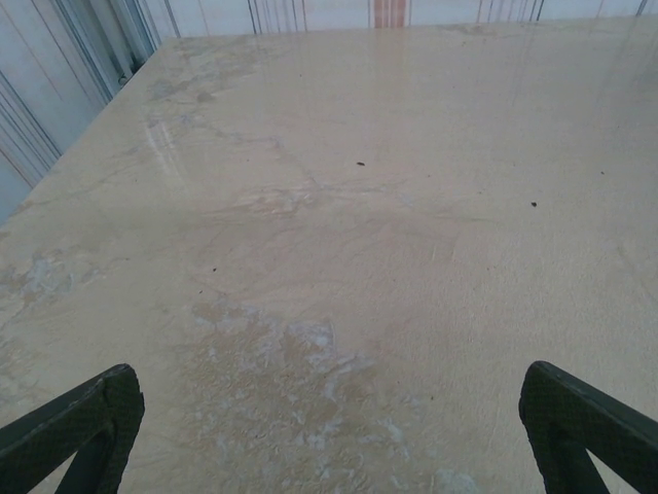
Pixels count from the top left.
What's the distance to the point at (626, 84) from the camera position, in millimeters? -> about 295 mm
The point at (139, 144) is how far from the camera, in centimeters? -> about 30.7 cm
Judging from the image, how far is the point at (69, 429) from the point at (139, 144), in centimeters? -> about 27.7 cm
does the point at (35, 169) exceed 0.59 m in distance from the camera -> no
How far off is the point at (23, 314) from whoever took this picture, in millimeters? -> about 210 mm
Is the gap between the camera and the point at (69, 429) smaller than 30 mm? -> no
